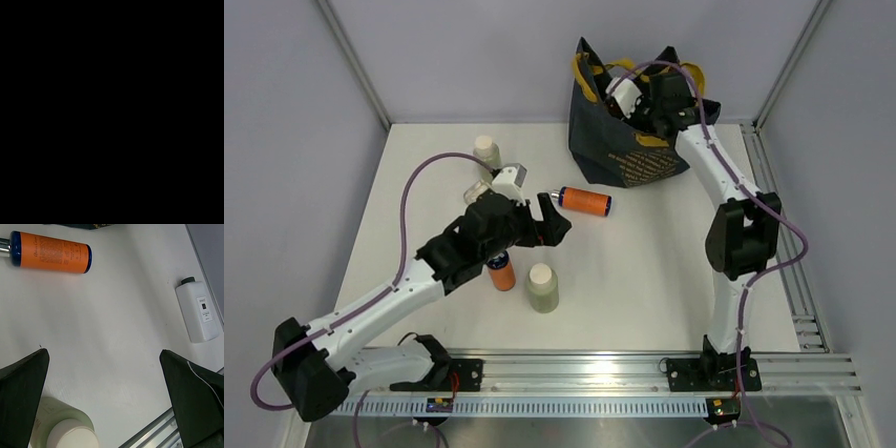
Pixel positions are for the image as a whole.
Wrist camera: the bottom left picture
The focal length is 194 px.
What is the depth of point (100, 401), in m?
0.372
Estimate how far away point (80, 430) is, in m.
0.192
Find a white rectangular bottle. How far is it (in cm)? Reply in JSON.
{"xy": [199, 310], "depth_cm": 50.5}
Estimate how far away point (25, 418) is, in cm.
10.8
